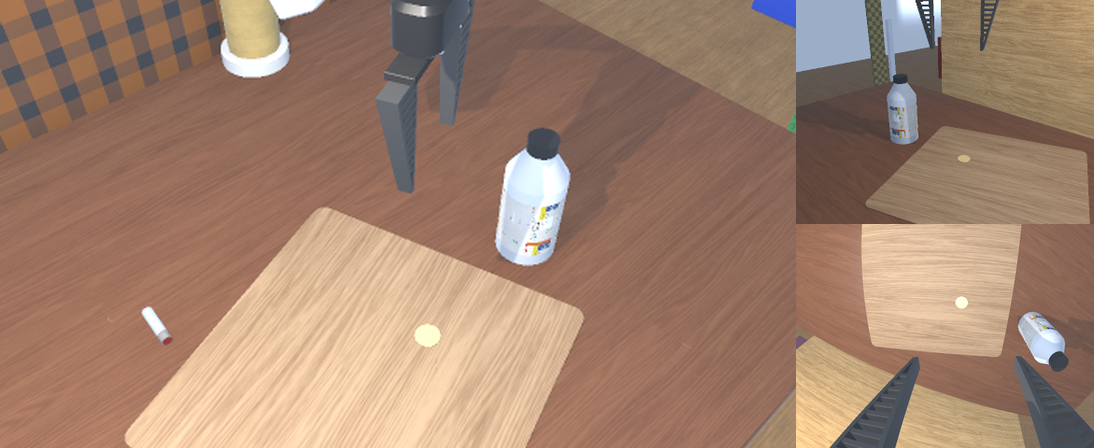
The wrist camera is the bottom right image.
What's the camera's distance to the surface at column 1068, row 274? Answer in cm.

26.9 centimeters.

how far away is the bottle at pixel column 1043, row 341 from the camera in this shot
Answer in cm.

23.4 centimeters.

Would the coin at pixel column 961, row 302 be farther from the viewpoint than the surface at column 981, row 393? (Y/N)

N.

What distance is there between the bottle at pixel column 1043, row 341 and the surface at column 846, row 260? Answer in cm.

42.8 centimeters.

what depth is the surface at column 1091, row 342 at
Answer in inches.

12.9 inches.

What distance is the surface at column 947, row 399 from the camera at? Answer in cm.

76.7 centimeters.

